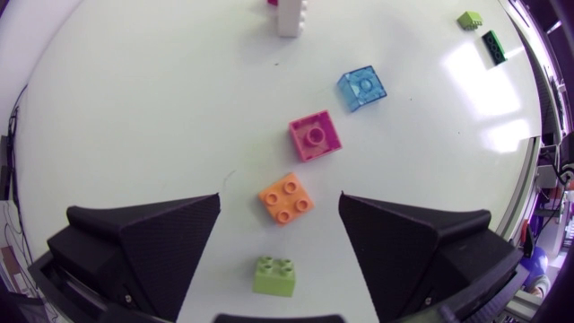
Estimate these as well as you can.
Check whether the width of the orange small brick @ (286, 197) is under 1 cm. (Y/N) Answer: N
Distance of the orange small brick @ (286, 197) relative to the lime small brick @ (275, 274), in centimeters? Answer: Approximately 6.2 cm
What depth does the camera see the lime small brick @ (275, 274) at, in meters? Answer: Approximately 0.132 m
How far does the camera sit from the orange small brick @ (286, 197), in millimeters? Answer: Approximately 152 mm
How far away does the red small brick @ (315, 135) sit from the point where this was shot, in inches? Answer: Approximately 6.0 in
